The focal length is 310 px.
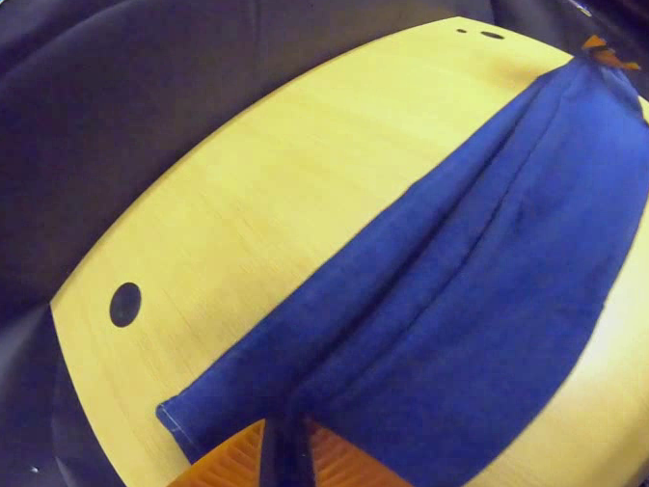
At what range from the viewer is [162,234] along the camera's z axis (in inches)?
11.43

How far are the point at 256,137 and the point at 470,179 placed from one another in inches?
9.00

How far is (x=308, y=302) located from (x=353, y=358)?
0.056 meters

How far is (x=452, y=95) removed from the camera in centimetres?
31.1

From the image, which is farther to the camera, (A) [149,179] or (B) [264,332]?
(A) [149,179]

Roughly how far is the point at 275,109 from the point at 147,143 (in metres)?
0.157

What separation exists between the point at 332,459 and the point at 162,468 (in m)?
0.209

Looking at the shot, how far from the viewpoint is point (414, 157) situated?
270 mm

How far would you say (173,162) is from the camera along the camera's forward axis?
1.123ft

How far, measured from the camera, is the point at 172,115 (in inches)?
11.25

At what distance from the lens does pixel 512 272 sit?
191mm

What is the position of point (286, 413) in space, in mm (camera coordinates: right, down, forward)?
(-22, 129, 177)

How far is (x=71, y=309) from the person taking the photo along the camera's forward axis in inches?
11.13

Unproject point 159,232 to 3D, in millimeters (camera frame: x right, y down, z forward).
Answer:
(-172, -18, 293)

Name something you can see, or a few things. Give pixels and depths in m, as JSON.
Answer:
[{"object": "counter", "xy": [264, 194], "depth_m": 0.287}, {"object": "jeans", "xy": [466, 290], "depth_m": 0.191}]

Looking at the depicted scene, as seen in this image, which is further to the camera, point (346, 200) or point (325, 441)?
point (346, 200)

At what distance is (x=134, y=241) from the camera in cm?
29.9

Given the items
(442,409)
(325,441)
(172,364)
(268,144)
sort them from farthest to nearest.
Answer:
1. (268,144)
2. (172,364)
3. (442,409)
4. (325,441)
